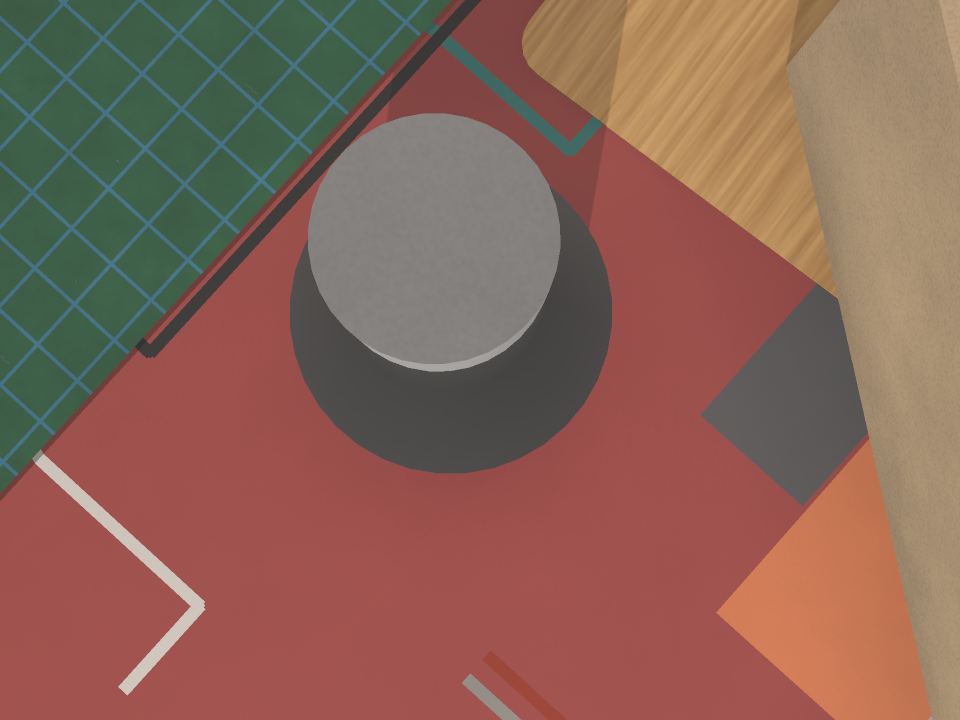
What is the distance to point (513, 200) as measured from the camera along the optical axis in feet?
0.539

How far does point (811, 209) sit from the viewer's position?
0.396 metres

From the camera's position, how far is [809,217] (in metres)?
0.396

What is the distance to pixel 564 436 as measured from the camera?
393mm

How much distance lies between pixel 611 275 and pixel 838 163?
7.0cm

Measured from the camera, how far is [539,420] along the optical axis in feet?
0.801

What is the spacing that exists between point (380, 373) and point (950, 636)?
20.5cm

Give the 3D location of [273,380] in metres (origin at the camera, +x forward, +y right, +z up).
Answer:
(0.394, -0.059, -0.006)

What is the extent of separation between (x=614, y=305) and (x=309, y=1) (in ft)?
3.151

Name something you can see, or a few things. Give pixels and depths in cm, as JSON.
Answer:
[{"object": "bottle", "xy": [447, 294], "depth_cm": 16.4}]

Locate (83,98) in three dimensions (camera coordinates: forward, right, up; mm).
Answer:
(1275, -366, 241)

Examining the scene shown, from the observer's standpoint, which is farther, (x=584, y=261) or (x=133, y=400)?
(x=133, y=400)

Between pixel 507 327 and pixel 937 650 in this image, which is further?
pixel 937 650

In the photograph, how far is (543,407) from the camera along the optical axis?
0.789 feet

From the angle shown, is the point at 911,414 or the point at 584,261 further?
the point at 911,414

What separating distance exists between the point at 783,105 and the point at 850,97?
5.3 centimetres

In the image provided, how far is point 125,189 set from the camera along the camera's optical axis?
1270 millimetres

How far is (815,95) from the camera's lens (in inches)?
14.78
